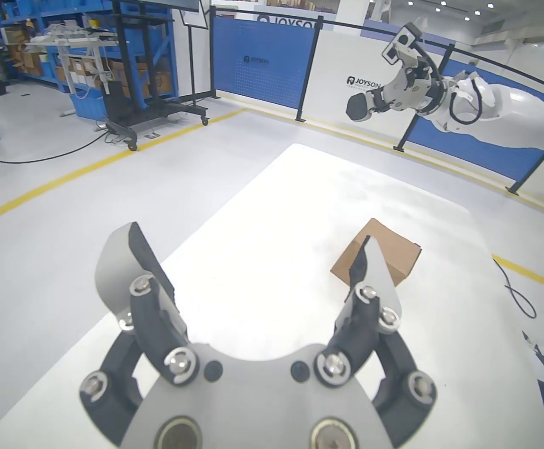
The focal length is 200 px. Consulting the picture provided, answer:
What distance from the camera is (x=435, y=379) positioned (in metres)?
0.238

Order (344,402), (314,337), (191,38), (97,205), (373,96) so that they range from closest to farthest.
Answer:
(344,402) → (314,337) → (373,96) → (97,205) → (191,38)

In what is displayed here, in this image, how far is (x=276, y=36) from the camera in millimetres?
2494

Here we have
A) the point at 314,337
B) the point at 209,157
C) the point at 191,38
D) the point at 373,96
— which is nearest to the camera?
the point at 314,337

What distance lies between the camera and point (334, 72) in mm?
2476

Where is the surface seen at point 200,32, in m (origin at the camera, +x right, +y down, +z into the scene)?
(-0.817, -2.705, 2.648)

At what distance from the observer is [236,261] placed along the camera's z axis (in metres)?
0.320

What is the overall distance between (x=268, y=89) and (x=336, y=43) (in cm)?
104.6

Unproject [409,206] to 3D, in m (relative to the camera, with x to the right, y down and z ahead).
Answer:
(0.410, -0.060, 0.541)

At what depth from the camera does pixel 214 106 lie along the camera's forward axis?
3.030 meters

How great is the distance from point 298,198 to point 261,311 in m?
0.288

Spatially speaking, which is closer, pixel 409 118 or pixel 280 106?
pixel 409 118

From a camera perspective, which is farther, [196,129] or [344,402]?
[196,129]

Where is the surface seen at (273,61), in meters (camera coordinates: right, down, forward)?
(0.187, -2.282, 2.691)

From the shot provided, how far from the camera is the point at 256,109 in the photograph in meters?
3.170

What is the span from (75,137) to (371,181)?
2571 millimetres

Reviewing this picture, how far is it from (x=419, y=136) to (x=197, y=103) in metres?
3.119

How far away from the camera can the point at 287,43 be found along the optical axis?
2498 mm

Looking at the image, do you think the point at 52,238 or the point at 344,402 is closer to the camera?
the point at 344,402

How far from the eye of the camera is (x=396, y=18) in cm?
280.2

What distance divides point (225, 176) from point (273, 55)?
86.88 inches

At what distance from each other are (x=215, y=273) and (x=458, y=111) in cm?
51.8

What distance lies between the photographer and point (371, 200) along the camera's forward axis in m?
0.525
